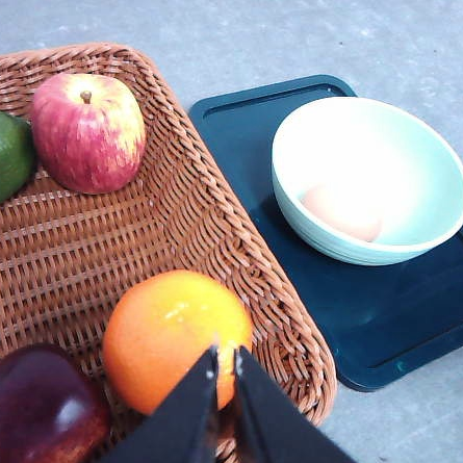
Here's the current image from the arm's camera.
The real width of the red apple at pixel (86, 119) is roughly 67mm.
